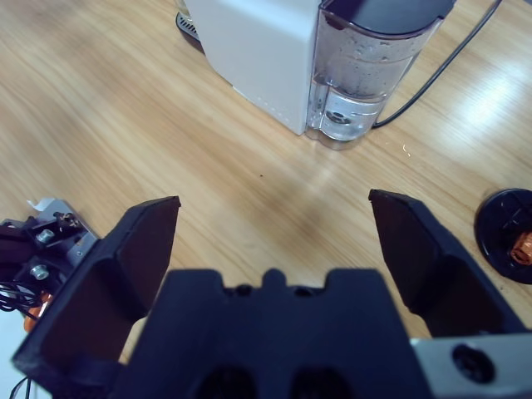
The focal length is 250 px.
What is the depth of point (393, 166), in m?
0.313
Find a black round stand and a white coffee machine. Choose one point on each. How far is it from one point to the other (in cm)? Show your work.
Black round stand: at (508, 234), depth ≈ 27.2 cm
White coffee machine: at (257, 49), depth ≈ 24.3 cm
Gap in the image plane ≈ 33.6 cm
Depth gap = 27.2 − 24.3 = 2.9 cm
Distance = √(gap in the image plane² + depth gap²) = √(33.6² + 2.9²) = 33.7 cm
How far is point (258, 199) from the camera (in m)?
0.313
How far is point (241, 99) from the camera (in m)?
0.350
